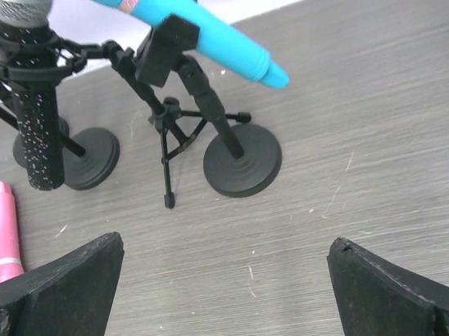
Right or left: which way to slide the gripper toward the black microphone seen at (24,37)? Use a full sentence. Relative to my fingers, the black microphone seen at (24,37) is on my left.
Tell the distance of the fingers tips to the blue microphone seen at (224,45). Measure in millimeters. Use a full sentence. The gap between the jaw tips and the blue microphone seen at (224,45) is about 215 mm.
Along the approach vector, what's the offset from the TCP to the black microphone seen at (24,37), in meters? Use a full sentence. Along the tool axis, the black microphone seen at (24,37) sits beyond the tool tip by 0.213 m.
